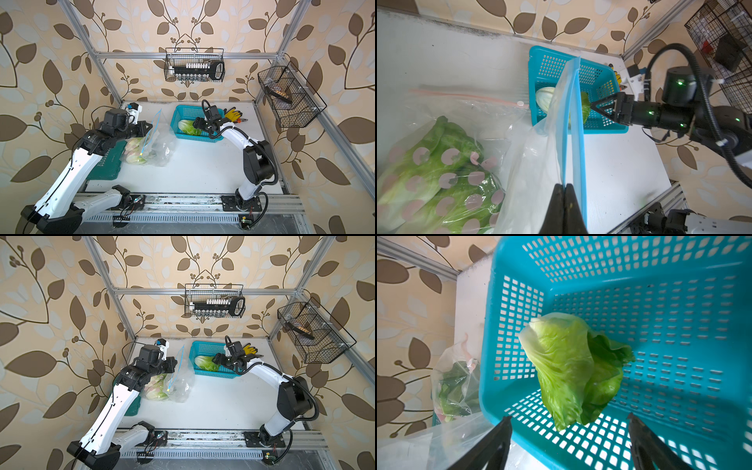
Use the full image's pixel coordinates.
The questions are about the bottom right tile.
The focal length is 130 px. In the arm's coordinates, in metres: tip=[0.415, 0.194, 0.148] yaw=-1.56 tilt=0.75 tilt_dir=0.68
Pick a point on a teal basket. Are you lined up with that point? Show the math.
Teal basket: pixel (490, 357)
Where the gripper would land, going straight down: (599, 401)
Offset right in the image ~ -0.170 m
Offset up in the image ~ 0.052 m
Image right, in the arm's axes = (cos(yaw), sin(yaw)) = (cos(-1.56), sin(-1.56)) = (0.011, -1.000)
Image up, in the arm's axes = (-sin(yaw), cos(yaw)) = (1.000, 0.011)
Move = offset right * image right + offset up * image up = -0.170 * (0.011, -1.000) + 0.052 * (1.000, 0.011) = (0.050, 0.171) m
Target = tip + move = (0.415, 0.194) + (0.050, 0.171) = (0.465, 0.365) m
Distance to move = sqrt(0.050**2 + 0.171**2) = 0.178 m
Lined up (within 0.02 m)? 0.178 >= 0.02, so no
